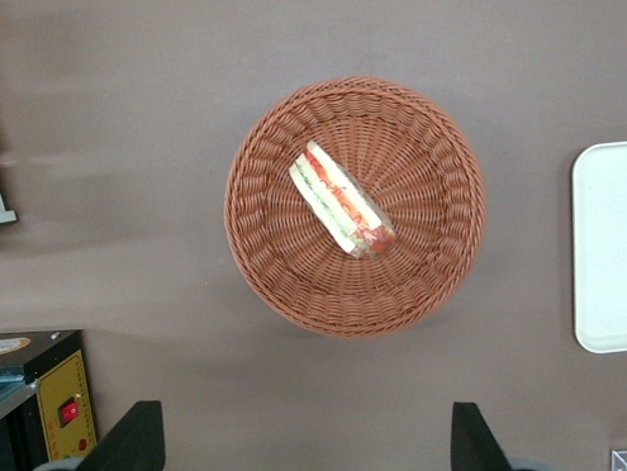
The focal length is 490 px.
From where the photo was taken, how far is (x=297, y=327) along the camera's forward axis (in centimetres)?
63.4

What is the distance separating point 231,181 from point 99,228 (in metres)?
0.20

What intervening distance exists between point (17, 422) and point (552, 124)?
2.256ft

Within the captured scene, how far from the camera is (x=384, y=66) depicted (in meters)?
0.58

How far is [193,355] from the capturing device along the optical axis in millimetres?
650

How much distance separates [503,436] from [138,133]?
610 millimetres

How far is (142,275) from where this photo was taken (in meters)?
0.64

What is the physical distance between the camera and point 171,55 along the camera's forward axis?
1.955ft

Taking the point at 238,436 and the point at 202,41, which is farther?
the point at 238,436

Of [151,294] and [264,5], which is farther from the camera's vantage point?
[151,294]

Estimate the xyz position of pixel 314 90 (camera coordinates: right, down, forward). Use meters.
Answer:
(0.002, -0.155, 0.533)

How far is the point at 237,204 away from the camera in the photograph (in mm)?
564

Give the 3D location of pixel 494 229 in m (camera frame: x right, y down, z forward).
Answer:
(0.225, -0.007, 0.596)

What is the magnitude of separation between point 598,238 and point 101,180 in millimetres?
618

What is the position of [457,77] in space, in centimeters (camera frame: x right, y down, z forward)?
(17.1, -18.6, 57.4)

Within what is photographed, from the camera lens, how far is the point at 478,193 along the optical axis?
0.53 meters

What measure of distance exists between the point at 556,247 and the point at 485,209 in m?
0.13

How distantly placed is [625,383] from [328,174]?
479 millimetres

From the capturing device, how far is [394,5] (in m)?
0.57

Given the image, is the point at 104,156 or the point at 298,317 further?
the point at 104,156

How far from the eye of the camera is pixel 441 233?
22.94 inches
